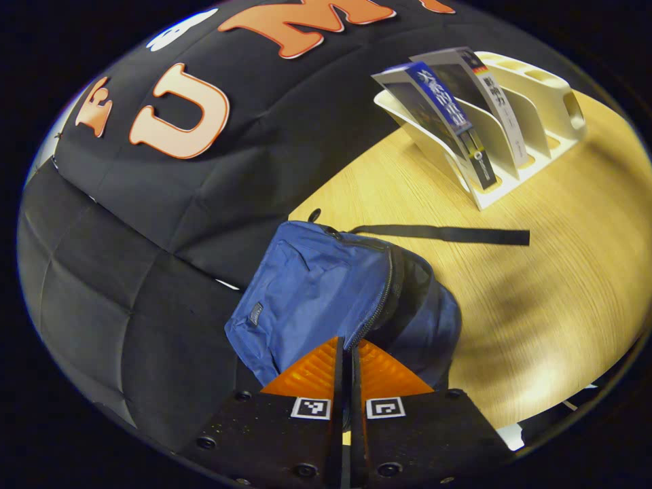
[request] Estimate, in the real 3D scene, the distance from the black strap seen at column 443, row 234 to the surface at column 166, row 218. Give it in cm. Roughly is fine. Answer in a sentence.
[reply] The segment joining the black strap seen at column 443, row 234 and the surface at column 166, row 218 has a length of 85 cm.
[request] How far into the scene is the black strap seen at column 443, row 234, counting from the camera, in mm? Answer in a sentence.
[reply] The black strap seen at column 443, row 234 is at a depth of 298 mm.
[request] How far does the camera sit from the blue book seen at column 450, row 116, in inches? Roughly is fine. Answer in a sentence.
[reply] In this image, the depth of the blue book seen at column 450, row 116 is roughly 7 in.
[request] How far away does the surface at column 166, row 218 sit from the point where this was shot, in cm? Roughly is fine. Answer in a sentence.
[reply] The surface at column 166, row 218 is at a depth of 64 cm.
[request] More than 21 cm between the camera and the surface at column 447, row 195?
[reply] Yes.
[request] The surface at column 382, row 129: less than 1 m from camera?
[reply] Yes.
